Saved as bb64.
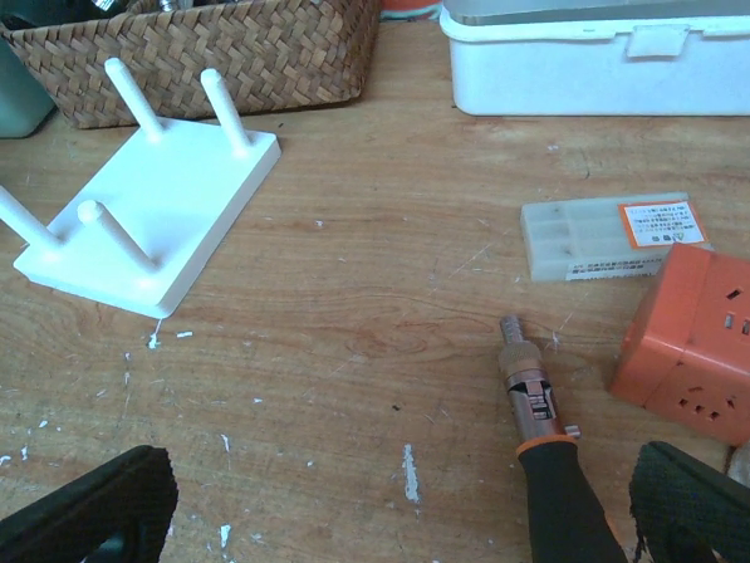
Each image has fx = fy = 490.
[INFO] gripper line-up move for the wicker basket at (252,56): 4.4 inches left; 2.8 inches up
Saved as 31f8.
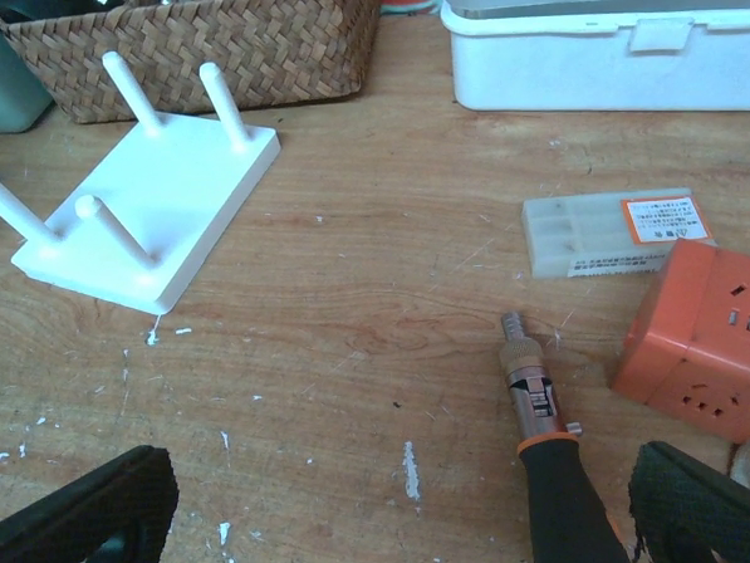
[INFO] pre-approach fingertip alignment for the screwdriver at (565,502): 2.5 inches right; 3.4 inches down
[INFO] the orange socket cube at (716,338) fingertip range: 6.1 inches
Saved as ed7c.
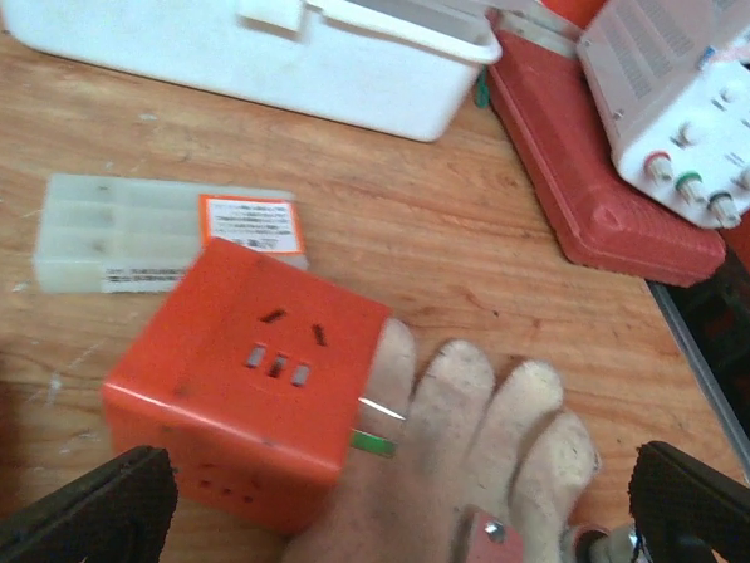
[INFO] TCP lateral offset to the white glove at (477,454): 1.1 inches right
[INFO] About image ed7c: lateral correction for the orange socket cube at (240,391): 1.6 inches left
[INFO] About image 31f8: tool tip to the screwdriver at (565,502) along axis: 2.6 inches
